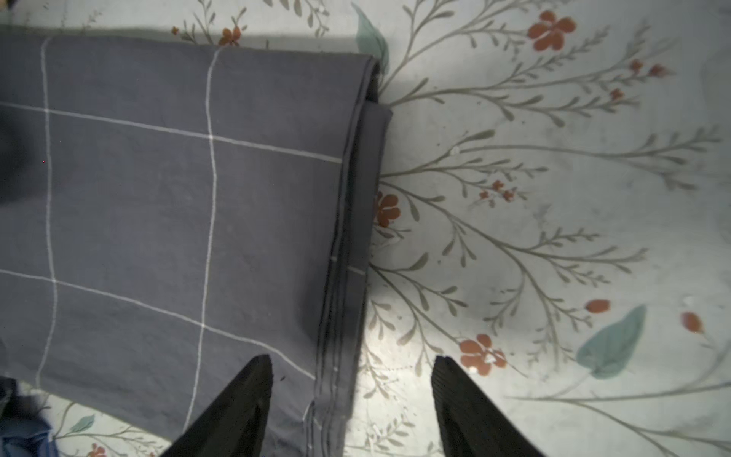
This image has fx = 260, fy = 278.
- How much larger is the depth of the spot at pixel (85, 155) than that of the spot at pixel (640, 87)?
[A] 56 mm [B] 27 mm [C] 116 mm [D] 13 mm
- [B] 27 mm
- How far is the spot at pixel (65, 16) beyond the spot at pixel (324, 328) as seen from the camera?
[A] 27 mm [B] 48 mm [C] 16 mm
- [A] 27 mm
- Distance from camera to the spot at pixel (65, 127): does it exceed 52 mm?
[A] No [B] Yes
- [B] Yes
